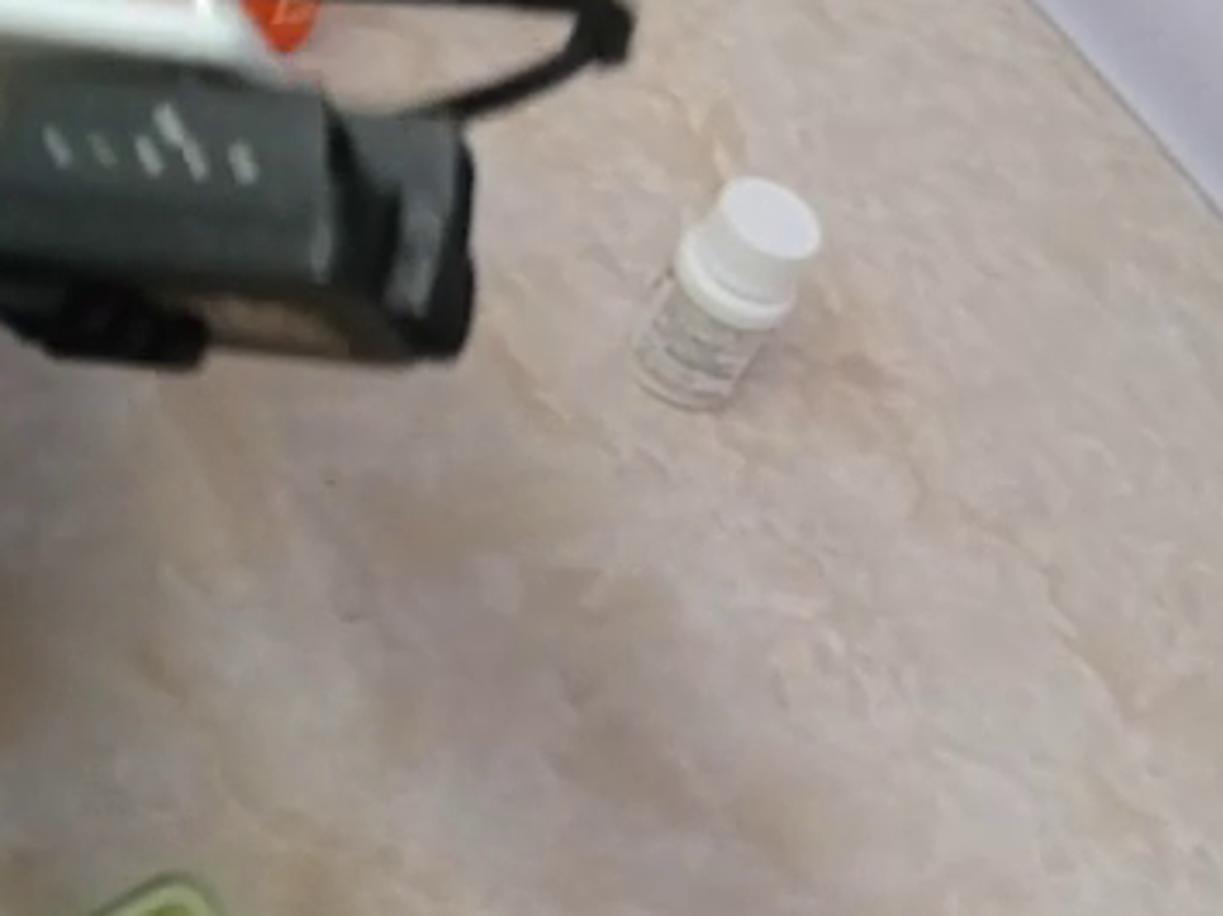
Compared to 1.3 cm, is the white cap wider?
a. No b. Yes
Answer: b
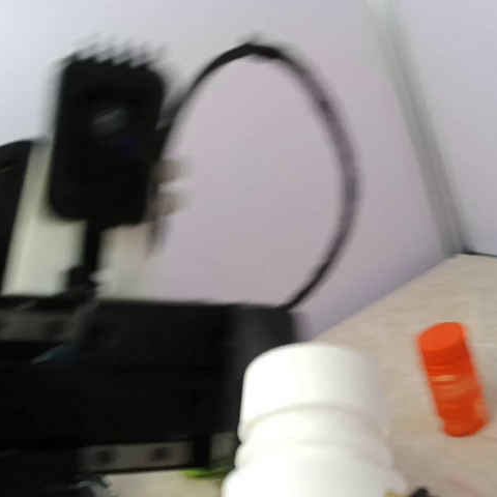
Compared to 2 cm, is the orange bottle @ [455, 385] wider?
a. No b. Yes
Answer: b
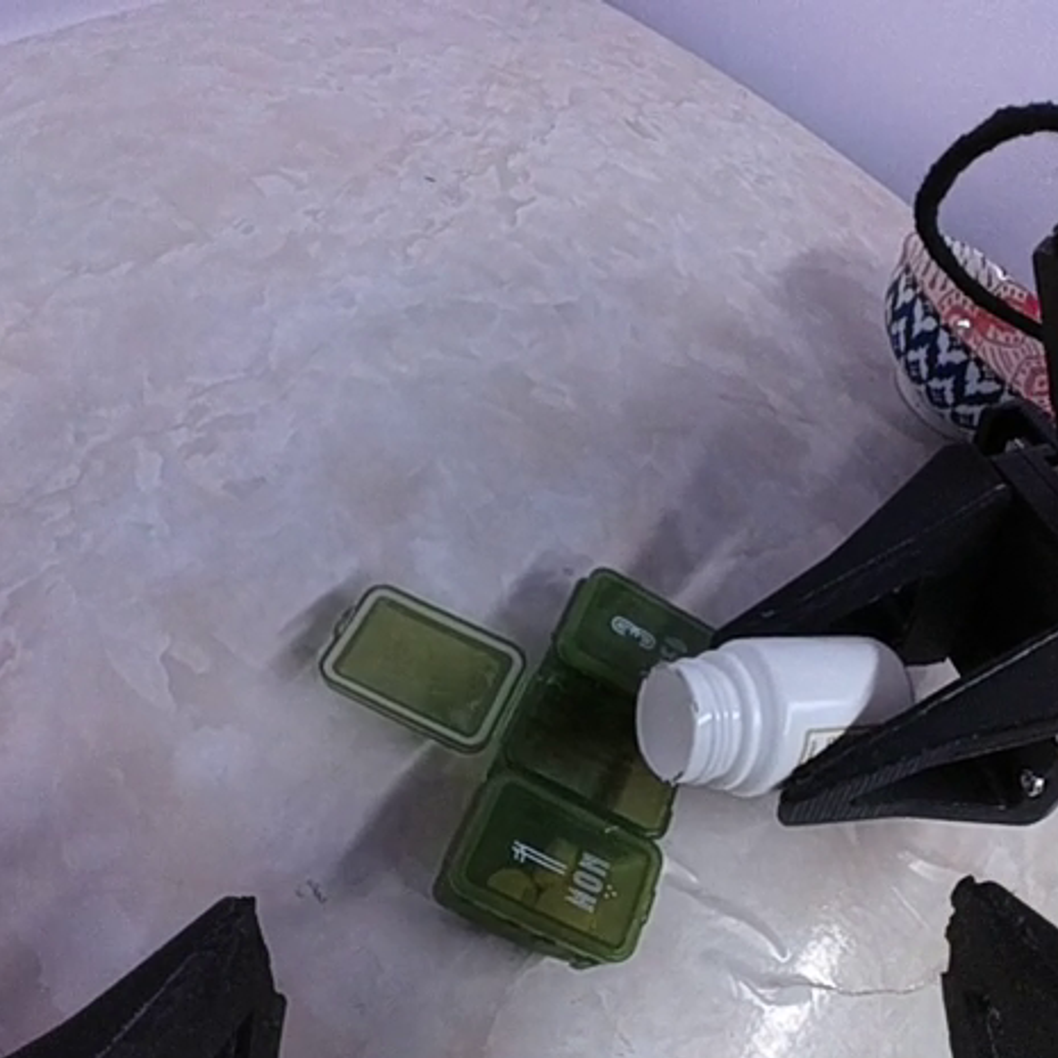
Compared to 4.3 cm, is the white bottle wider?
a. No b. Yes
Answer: a
